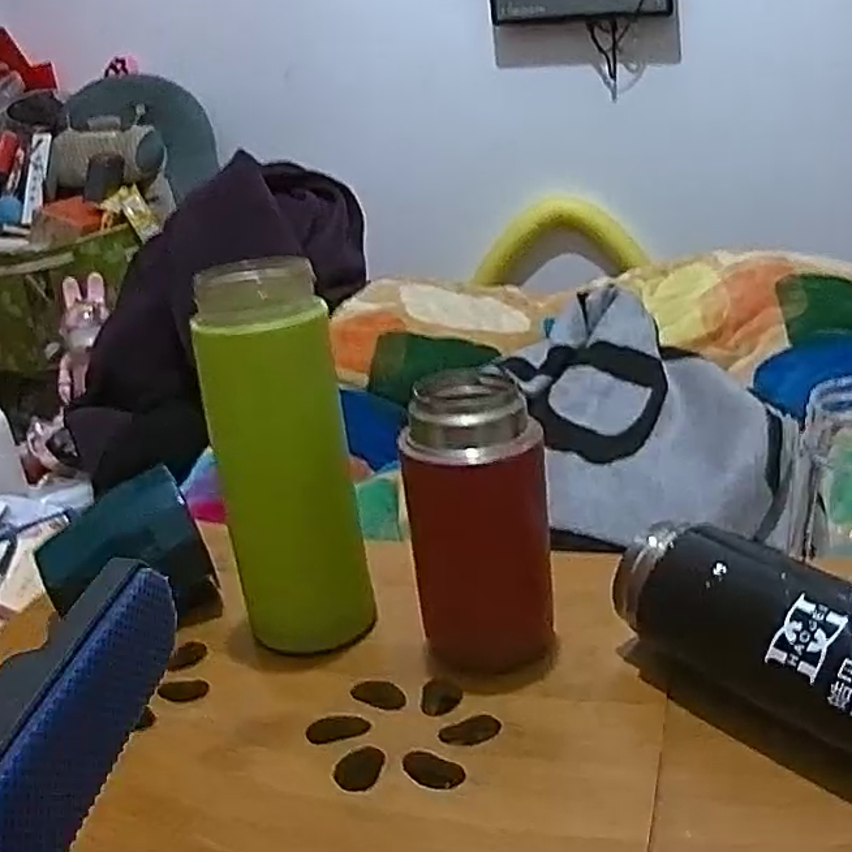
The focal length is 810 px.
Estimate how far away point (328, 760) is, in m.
0.29
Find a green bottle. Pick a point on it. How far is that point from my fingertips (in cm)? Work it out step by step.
Where the fingertips would meet: pixel (510, 567), depth ≈ 12.9 cm
Green bottle: pixel (265, 365), depth ≈ 32.4 cm
Ahead = object depth - fingertip depth = 32.4 - 12.9 = 19.5 cm
Right of the fingertips ≈ -10.0 cm
Down from the fingertips ≈ -2.8 cm
Straight-line distance = sqrt(ahead^2 + right^2 + down^2) = sqrt(19.5^2 + (-10.0)^2 + (-2.8)^2) = 22.1 cm
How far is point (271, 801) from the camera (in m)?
0.27
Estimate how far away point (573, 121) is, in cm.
179.3
